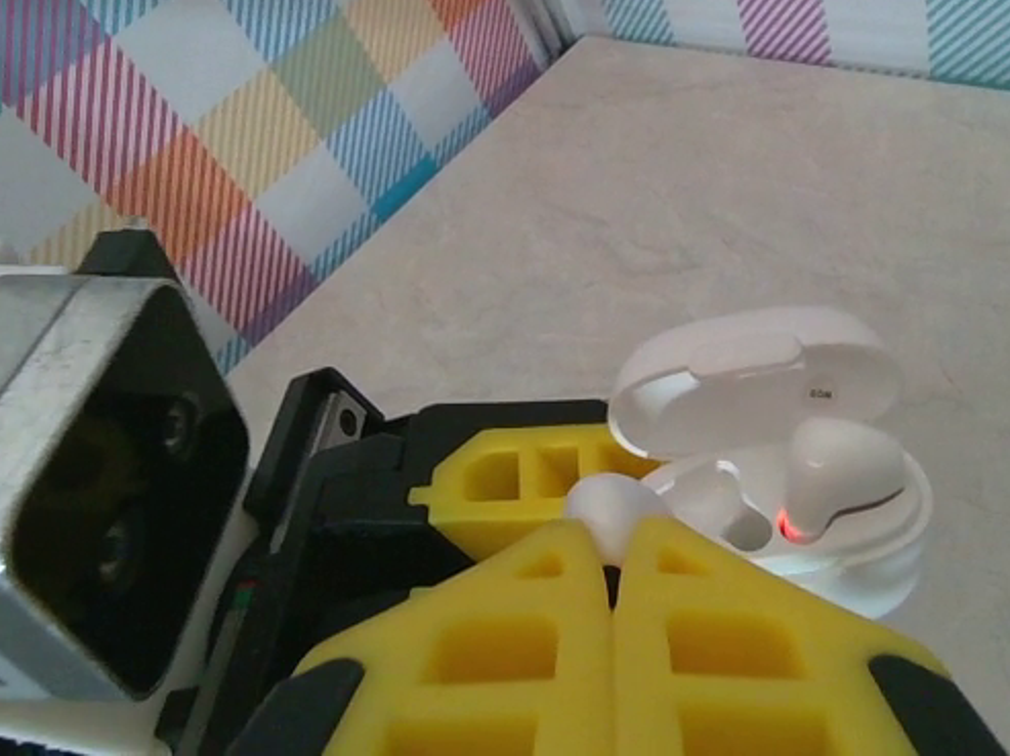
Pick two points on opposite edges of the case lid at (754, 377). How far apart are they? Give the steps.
True span ≈ 4.2 cm
Opposite edges: (611, 400), (891, 356)
Span in the image = √((891 - 611)² + (400 - 356)²) = 283 px
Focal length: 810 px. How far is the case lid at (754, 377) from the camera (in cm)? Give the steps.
Distance from the camera = focal length · true span / span in the image = 810 · 4.2 / 283 = 12.0 cm
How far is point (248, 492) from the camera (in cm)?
15.6
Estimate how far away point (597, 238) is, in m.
0.64
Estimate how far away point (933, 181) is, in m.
0.56
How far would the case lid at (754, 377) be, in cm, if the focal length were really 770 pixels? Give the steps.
Distance from the camera = focal length · true span / span in the image = 770 · 4.2 / 283 = 11.4 cm
